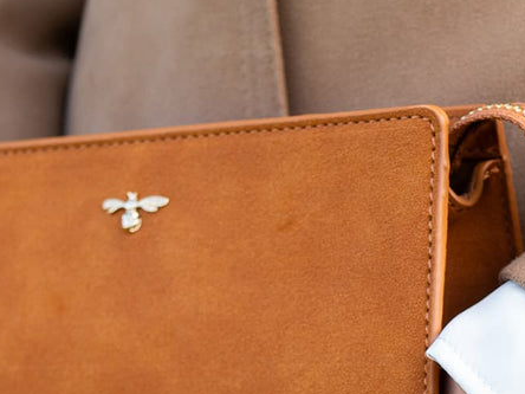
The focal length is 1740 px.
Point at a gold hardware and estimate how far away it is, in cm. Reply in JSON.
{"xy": [133, 210], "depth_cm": 61.5}
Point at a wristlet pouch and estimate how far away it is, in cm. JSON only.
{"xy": [174, 348], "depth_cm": 59.7}
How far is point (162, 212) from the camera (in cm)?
61.0
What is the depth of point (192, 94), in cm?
65.4
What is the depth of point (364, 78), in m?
0.618
